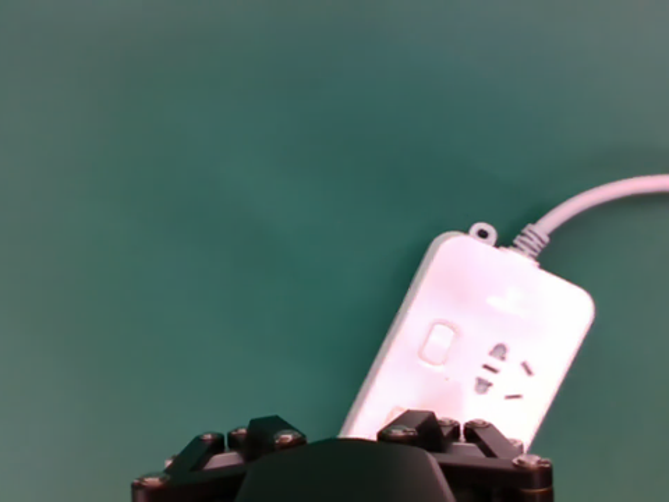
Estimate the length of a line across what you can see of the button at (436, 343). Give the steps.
Physical size ≈ 1.8 cm
Edge pixels: (429, 363), (444, 325)
Apparent size = √((444 - 429)² + (363 - 325)²) = 41 px
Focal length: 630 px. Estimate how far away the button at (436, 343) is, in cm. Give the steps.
Distance = focal length · physical size / apparent size = 630 · 1.8 / 41 = 27.7 cm
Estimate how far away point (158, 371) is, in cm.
30.3
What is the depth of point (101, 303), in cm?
30.0
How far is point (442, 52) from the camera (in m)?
0.29
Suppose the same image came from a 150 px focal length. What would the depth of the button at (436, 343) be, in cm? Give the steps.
Distance = focal length · physical size / apparent size = 150 · 1.8 / 41 = 6.6 cm
